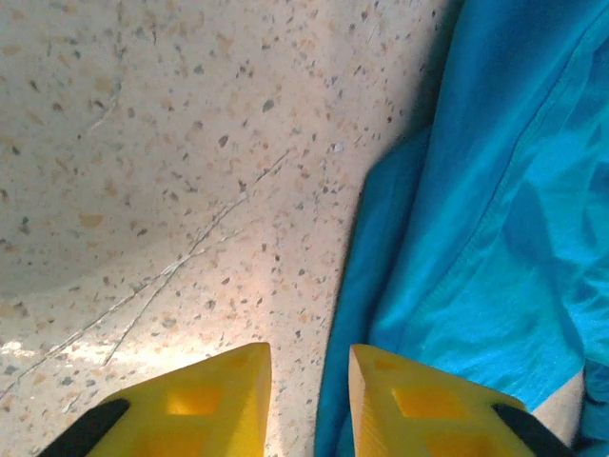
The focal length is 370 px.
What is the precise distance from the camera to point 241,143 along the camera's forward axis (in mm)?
116

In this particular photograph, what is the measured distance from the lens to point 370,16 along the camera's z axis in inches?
5.11

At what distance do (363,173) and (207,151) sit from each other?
0.063 metres

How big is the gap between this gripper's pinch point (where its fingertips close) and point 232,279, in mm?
45

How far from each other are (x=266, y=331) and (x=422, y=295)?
70mm

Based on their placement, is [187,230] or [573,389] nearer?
[187,230]

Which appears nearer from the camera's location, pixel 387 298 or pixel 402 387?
pixel 402 387

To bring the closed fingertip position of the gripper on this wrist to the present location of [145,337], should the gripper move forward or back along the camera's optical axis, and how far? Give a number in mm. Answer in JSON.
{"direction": "forward", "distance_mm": 21}

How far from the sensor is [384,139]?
5.81 inches

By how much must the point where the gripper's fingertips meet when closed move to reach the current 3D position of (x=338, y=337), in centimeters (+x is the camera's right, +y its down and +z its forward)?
(1.3, 1.2, 6.4)

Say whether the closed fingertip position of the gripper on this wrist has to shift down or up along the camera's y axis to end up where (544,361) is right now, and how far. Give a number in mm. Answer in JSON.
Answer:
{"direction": "down", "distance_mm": 67}

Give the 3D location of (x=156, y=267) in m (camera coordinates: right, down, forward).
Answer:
(-0.044, 0.012, 0.110)

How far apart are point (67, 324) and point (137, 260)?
2.5 centimetres

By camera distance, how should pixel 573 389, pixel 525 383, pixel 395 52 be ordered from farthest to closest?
pixel 573 389
pixel 525 383
pixel 395 52

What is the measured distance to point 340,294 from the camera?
0.507 ft

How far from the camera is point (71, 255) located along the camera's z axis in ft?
0.320

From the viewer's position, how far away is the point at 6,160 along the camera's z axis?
3.37 inches

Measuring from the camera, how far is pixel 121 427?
56 millimetres

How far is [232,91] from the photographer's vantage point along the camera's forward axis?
11.0cm

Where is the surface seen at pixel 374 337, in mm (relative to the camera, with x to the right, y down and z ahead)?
(30, 46, 157)

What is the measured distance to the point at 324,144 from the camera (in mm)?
132

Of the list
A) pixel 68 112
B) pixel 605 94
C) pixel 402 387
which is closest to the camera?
pixel 402 387

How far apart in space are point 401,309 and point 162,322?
95 millimetres

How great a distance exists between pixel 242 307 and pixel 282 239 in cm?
2.8

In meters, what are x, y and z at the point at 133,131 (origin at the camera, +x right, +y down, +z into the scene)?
(-0.046, -0.026, 0.098)

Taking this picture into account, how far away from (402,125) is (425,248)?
2.00 inches

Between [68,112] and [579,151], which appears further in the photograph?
[579,151]
